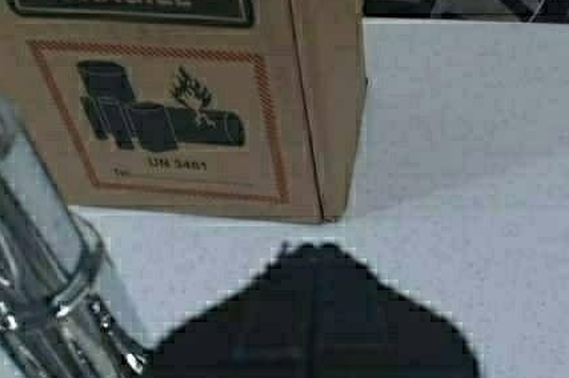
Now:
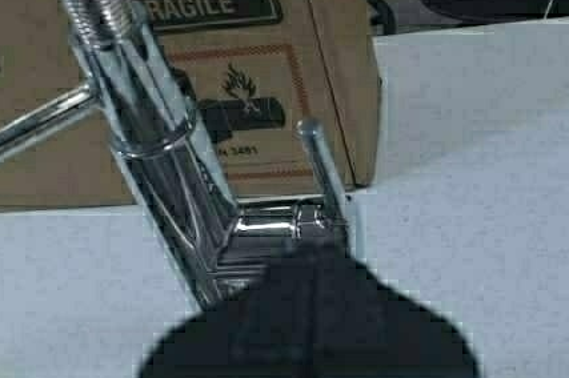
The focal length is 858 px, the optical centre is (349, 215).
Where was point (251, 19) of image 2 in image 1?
[212, 18]
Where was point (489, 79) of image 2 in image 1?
[495, 95]
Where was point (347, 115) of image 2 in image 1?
[321, 142]
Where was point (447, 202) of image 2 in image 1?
[429, 256]
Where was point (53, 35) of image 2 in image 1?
out of view
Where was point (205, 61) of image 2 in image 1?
[150, 59]
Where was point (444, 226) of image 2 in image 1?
[423, 289]
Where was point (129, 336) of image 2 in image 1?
out of view
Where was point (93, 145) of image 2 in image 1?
hidden
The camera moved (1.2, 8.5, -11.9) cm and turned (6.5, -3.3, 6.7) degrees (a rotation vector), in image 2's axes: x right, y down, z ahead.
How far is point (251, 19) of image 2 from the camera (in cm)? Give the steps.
In image 1: (212, 18)
Lens distortion: small
With the camera's turn undone = (212, 18) rotated by (-6.5, 3.3, -6.7) degrees = (248, 133)
Shift in y = 133 − 19 = 114 px
Pixels from centre = 133 − 215 = -82 px
Depth = (focal length × move down − pixels from centre × move ahead) ÷ shift = (858 × 8.5 − (-82) × (-11.9)) ÷ 114 = (7293 − 975.8) ÷ 114 = 6317.2 ÷ 114 = 55.4 cm
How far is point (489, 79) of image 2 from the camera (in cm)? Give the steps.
In image 1: (495, 95)
Lens distortion: small
With the camera's turn undone = (495, 95) rotated by (-6.5, 3.3, -6.7) degrees = (535, 173)
Shift in y = 173 − 79 = 94 px
Pixels from centre = 173 − 215 = -42 px
Depth = (focal length × move down − pixels from centre × move ahead) ÷ shift = (858 × 8.5 − (-42) × (-11.9)) ÷ 94 = (7293 − 499.8) ÷ 94 = 6793.2 ÷ 94 = 72.3 cm
